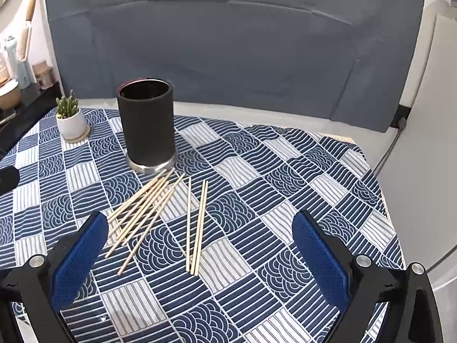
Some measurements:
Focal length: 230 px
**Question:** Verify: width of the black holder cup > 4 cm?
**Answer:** yes

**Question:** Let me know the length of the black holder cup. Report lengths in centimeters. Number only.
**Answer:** 19.7

